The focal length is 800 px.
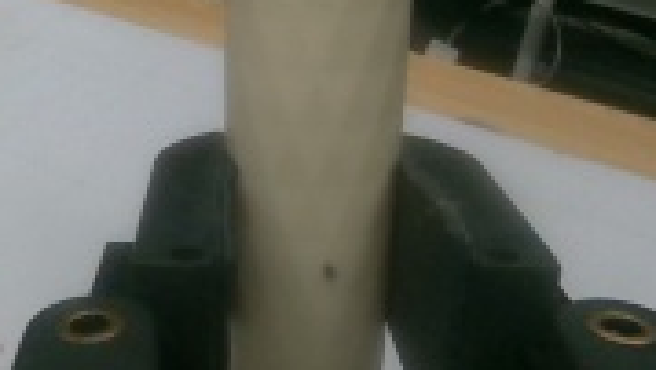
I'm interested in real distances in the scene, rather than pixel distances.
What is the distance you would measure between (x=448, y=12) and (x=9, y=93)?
59.40 inches

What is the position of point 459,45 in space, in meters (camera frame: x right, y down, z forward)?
(0.285, -0.308, 1.799)

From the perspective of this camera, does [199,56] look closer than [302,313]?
No

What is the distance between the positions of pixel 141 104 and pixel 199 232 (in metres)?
0.37

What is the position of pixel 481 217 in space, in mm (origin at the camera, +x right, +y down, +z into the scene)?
(16, 3, 85)

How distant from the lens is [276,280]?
9.5 centimetres

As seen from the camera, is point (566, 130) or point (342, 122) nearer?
point (342, 122)

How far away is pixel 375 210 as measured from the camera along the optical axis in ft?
0.31

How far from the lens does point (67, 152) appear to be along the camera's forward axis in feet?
1.30

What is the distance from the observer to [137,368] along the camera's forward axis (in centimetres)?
6.6

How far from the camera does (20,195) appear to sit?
14.40 inches

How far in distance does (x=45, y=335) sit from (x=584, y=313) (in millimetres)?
50

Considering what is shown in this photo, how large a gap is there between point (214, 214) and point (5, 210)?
0.31m

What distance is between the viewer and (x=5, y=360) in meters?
0.29

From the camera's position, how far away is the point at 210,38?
531 millimetres

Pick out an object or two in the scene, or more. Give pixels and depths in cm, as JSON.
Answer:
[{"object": "hand brush", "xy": [313, 163], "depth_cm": 9.1}]

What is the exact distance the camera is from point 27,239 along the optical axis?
1.129 ft

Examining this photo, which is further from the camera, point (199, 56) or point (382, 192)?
point (199, 56)
